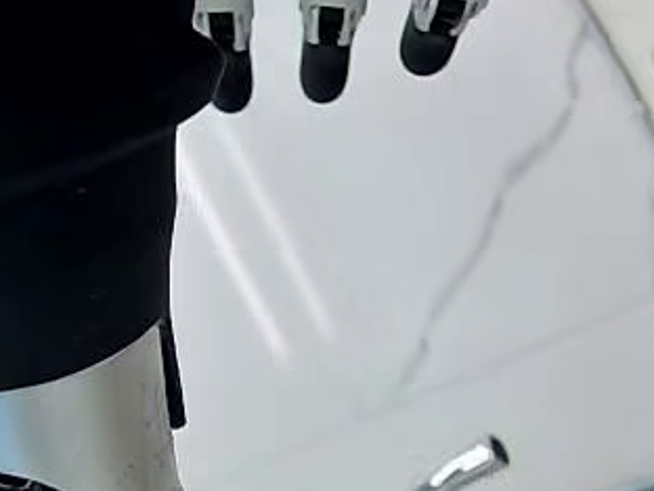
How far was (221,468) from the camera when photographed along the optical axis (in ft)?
2.192

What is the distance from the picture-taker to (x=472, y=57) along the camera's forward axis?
0.633 m

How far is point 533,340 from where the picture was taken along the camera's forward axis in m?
0.624

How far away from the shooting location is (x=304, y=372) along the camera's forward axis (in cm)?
65.5

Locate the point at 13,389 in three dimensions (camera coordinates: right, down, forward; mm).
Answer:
(-30, 14, 59)

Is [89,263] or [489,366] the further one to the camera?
[489,366]

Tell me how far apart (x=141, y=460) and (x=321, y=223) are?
0.590 metres

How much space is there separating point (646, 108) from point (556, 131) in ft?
0.246

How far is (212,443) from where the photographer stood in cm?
67.0

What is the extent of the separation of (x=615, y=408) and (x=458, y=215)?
22.3 centimetres

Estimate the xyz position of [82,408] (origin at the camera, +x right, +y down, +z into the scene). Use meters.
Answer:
(-0.025, 0.017, 0.063)

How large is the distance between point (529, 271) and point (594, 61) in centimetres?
20.1

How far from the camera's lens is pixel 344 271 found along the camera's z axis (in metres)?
0.653

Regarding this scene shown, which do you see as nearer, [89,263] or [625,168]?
[89,263]

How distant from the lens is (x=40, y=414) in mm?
61

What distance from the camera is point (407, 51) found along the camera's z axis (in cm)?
19.1

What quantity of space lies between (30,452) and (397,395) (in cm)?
60.0

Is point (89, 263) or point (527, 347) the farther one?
point (527, 347)

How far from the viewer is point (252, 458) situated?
0.661 m

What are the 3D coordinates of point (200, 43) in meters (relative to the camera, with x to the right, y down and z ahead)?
(-0.012, -0.019, 0.059)

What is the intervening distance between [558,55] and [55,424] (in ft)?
2.091
